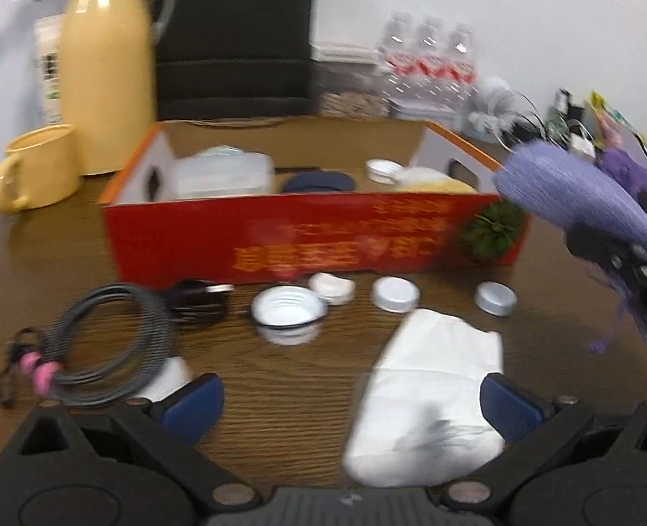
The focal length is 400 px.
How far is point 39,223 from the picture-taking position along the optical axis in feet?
1.171

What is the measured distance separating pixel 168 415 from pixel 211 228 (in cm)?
16.6

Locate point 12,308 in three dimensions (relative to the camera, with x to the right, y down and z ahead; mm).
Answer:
(-246, 32, 247)

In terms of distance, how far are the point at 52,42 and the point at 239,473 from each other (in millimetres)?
600

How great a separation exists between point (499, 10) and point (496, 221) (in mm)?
613

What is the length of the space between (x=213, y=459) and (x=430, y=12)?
0.766m

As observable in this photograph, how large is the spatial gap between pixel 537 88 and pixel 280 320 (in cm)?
80.4

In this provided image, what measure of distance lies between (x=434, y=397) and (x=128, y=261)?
209 millimetres

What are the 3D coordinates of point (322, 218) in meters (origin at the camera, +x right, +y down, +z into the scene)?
(-0.001, -0.029, 0.263)

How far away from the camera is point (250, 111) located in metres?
0.591

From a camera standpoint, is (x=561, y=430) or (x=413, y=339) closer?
(x=561, y=430)

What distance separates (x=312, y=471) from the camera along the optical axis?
17.0cm

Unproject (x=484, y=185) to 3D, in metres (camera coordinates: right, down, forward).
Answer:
(0.154, -0.075, 0.360)

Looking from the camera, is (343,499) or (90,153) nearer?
(343,499)

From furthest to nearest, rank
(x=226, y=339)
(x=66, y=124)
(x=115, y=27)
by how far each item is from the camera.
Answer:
(x=66, y=124) → (x=115, y=27) → (x=226, y=339)

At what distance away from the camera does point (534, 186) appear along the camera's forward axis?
197 mm

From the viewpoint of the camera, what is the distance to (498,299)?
0.895 feet

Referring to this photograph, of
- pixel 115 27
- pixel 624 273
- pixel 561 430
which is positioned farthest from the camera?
pixel 115 27

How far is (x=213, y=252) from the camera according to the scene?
0.858ft

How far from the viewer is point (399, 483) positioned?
0.511ft

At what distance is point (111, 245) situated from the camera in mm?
241

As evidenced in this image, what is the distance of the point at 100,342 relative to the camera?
0.749ft

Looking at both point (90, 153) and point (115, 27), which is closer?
point (115, 27)
